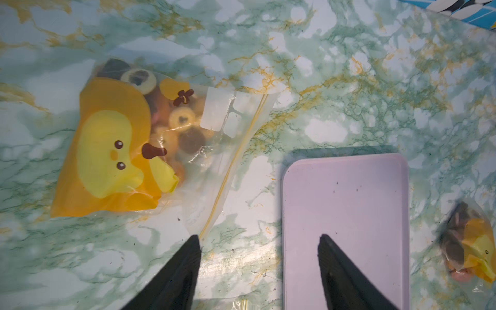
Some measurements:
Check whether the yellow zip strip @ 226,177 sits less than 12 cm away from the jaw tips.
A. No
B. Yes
A
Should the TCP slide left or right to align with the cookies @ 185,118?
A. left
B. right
A
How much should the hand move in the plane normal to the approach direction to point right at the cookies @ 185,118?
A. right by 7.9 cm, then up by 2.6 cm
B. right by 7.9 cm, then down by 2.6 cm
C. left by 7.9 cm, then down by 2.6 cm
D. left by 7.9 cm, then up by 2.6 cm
D
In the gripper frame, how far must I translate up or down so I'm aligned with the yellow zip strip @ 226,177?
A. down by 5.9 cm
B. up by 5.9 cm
A
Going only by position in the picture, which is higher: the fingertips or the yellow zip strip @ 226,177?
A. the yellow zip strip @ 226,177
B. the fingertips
A
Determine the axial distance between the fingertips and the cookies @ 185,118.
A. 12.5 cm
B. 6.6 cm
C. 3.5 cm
A
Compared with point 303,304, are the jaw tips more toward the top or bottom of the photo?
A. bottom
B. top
B
